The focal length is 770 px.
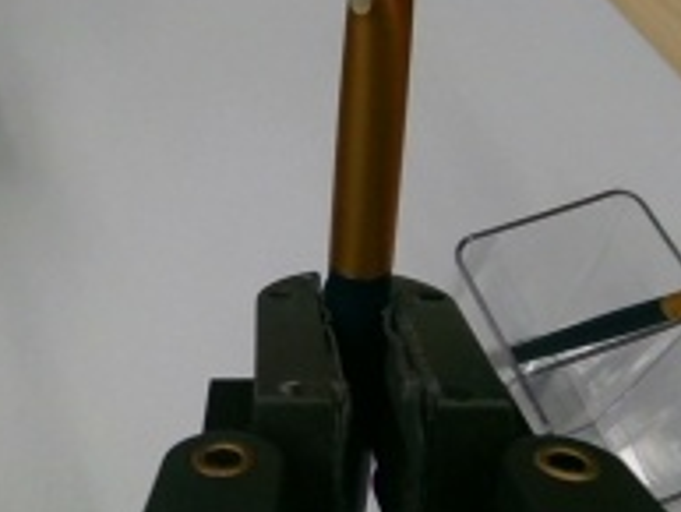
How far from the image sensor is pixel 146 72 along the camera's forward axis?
398mm

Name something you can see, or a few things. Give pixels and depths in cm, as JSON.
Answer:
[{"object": "paintbrush", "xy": [372, 121], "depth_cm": 8.7}]

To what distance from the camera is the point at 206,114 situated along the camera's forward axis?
38.4cm

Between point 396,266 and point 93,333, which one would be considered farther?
point 396,266

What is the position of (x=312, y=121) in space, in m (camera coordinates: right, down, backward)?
(-0.015, -0.066, -0.383)

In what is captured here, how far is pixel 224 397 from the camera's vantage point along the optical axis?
0.09 meters

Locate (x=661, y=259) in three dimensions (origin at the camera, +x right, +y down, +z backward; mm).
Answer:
(94, 1, -236)

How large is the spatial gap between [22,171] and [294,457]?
33.1 cm

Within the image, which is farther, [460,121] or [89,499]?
[460,121]

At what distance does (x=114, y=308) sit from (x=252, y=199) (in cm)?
8.2

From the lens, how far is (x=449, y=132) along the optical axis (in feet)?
1.25

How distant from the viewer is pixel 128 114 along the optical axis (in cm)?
38.3

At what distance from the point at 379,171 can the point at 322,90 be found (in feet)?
1.03

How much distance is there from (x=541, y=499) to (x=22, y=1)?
1.446 ft

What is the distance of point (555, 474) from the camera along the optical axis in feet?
0.23

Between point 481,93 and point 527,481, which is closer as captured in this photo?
point 527,481

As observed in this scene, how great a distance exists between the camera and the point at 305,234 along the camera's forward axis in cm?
34.9

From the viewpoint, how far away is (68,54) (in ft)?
1.33
